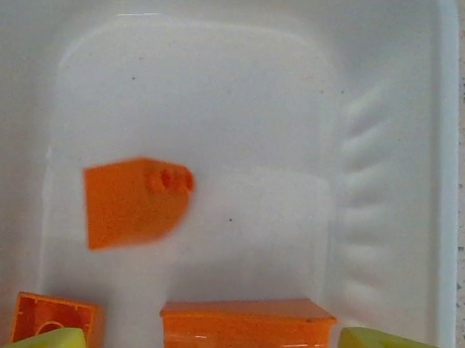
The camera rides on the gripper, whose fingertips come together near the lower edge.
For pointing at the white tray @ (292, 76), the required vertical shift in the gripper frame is up.
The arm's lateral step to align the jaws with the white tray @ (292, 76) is 1.5 inches right.
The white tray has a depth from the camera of 7.0 inches.
